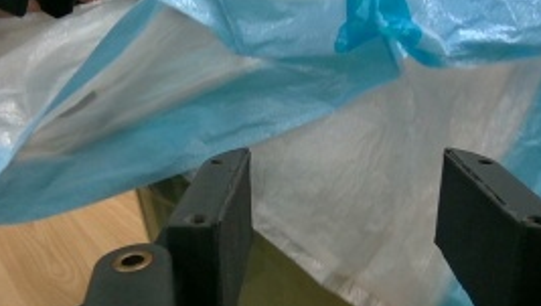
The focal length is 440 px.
- Depth comparison between the surface at x=43, y=298 and the surface at x=116, y=67: which is farther? Reply in plain English.
- The surface at x=43, y=298.
- Tell me if the surface at x=471, y=270 is farther away than the surface at x=270, y=45.
- no
- The surface at x=55, y=288 nearer to the lens than the surface at x=15, y=238?
- yes
- What's the distance to the surface at x=479, y=203 from the camera position? Reply in plain English.
- I'd estimate 8.0 centimetres.
